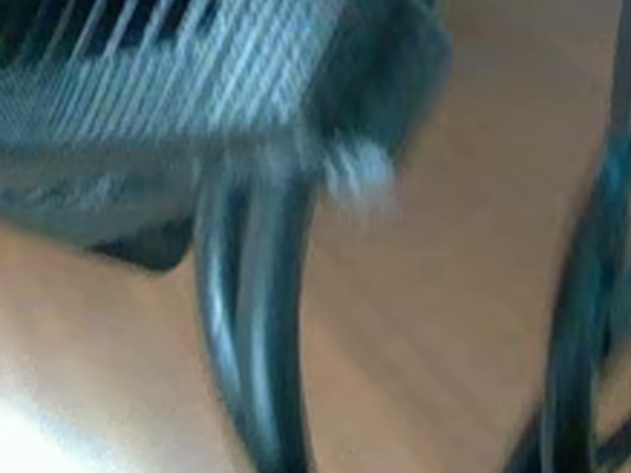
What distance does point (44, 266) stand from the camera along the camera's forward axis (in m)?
0.803

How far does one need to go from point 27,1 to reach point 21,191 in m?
0.025

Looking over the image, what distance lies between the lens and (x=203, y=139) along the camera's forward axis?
0.085 meters

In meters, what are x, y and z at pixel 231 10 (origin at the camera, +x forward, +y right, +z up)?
(0.085, -0.008, 0.020)

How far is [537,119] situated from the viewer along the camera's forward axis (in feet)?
2.316

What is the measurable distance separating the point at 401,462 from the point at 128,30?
498 millimetres

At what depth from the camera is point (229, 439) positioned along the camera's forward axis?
61.7cm

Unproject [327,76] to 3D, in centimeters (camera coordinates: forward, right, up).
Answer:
(8.0, 0.1, 1.4)

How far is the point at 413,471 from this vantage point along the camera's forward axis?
21.78 inches

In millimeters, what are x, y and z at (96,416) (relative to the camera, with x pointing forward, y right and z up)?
(672, -158, -131)

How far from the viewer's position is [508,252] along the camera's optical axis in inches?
24.99

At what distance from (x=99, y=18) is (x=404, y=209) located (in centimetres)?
60.7

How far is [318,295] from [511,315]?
14.2cm

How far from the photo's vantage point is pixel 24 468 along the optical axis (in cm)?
66.4

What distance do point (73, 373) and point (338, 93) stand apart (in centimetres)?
66.5

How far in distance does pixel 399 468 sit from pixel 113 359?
253 mm

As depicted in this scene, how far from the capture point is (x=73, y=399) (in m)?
0.691

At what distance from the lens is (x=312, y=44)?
3.15 inches
